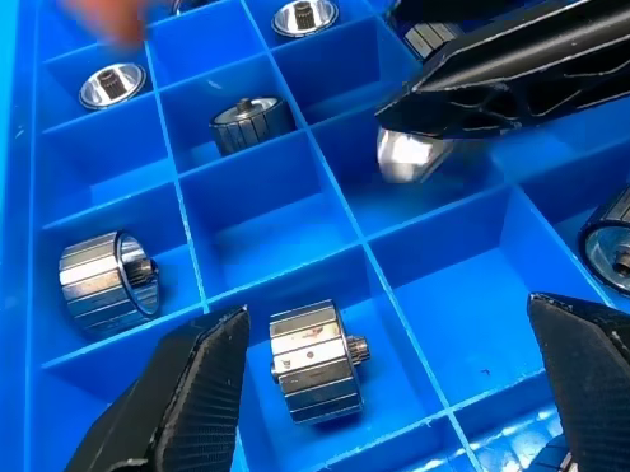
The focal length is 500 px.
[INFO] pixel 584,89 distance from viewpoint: 10.9 cm
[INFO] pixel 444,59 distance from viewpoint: 11.6 cm
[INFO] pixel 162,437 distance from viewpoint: 6.4 cm
